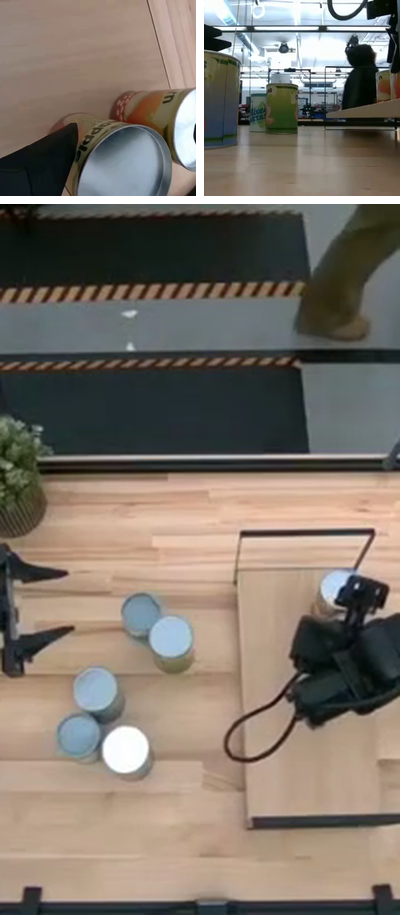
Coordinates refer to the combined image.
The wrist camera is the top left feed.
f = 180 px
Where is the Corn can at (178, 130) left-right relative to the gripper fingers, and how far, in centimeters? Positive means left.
-3.1
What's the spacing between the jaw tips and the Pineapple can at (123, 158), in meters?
0.021
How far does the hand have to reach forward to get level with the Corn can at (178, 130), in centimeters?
1.8
